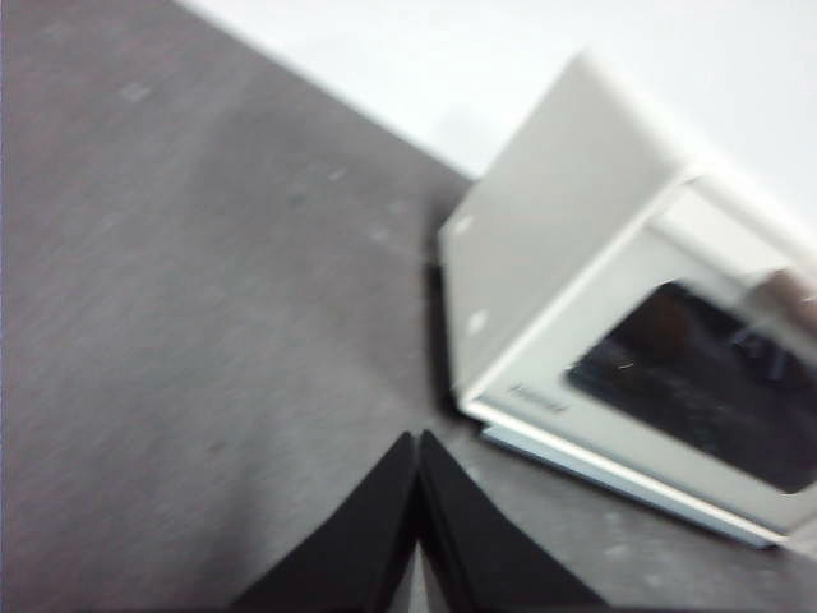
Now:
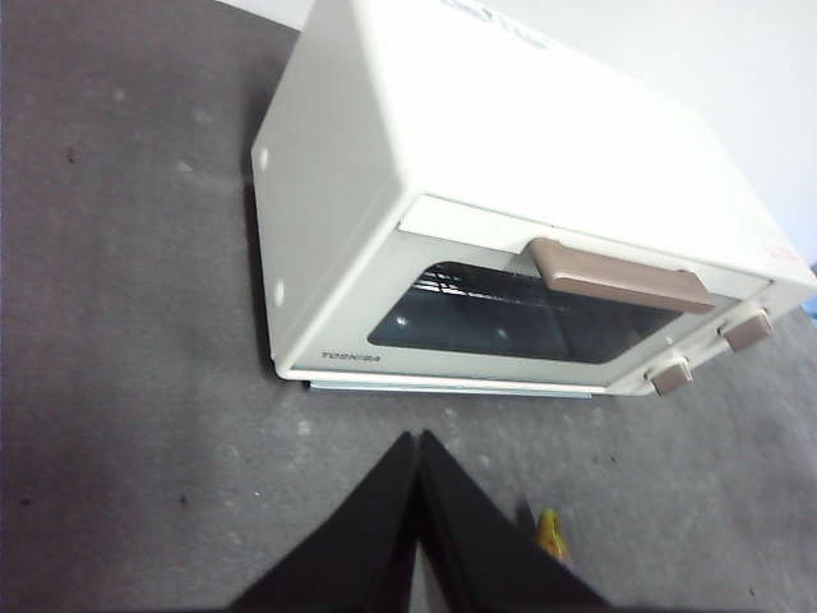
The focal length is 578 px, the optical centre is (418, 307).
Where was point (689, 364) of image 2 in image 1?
out of view
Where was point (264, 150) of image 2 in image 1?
[464, 218]
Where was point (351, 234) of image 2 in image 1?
[590, 240]
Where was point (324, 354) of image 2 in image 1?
[512, 388]
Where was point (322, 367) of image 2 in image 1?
[505, 406]
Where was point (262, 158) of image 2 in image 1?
[458, 228]
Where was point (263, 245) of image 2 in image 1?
[452, 295]
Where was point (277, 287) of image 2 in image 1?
[473, 319]
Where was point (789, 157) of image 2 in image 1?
out of view
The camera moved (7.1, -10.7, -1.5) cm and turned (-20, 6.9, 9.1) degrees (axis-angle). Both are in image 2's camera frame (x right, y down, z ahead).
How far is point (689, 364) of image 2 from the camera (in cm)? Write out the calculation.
Same point in image 1: out of view, so can't triangulate
Estimated depth ~ 49.6 cm
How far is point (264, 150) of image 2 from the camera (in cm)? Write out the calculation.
Same point in image 1: (464, 218)
Lens distortion: small
Corrected for the turn = (464, 218) rotated by (20, -6.9, -9.1) degrees = (361, -11)
Parallax in y = -11 - 150 = -161 px
Pixels from centre = -11 - 307 = -318 px
Depth = (focal length * move down - pixels from centre * move ahead) / parallax = (578 * (-10.7) - (-318) * (-1.5)) / (-161) = (-6184.6 - 477) / (-161) = -6661.6 / (-161) = 41.4 cm
